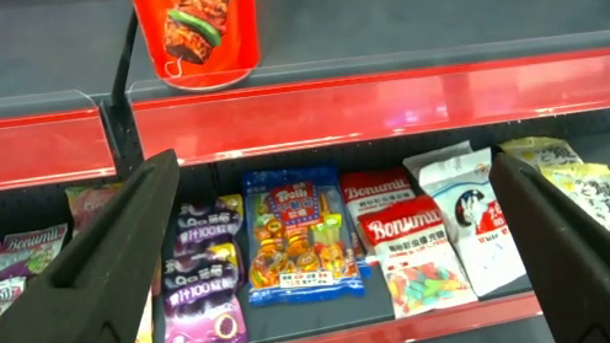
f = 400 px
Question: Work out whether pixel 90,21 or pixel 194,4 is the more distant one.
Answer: pixel 90,21

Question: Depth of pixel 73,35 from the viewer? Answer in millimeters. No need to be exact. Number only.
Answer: 284

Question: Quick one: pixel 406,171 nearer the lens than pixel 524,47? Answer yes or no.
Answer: No.

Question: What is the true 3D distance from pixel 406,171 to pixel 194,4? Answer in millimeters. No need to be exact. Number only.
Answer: 580

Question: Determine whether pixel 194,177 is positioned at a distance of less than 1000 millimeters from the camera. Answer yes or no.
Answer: Yes.

